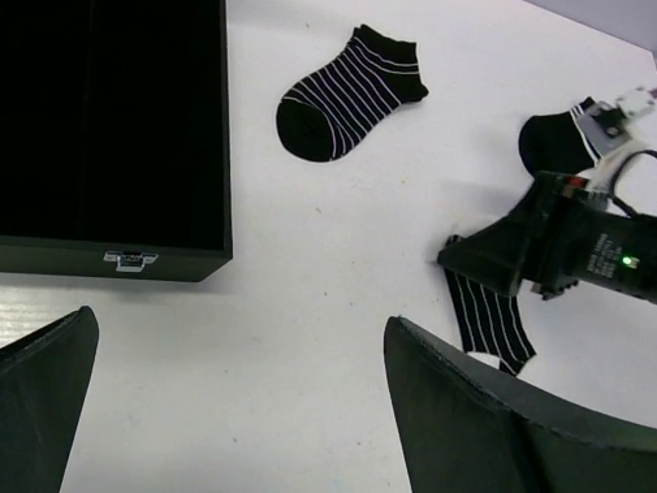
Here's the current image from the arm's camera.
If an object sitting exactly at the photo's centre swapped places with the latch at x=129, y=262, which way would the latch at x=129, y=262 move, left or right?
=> right
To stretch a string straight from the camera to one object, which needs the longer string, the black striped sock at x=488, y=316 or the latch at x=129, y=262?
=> the black striped sock
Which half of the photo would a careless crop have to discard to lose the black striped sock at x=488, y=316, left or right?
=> right
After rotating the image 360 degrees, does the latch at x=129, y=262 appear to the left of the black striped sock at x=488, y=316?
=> yes
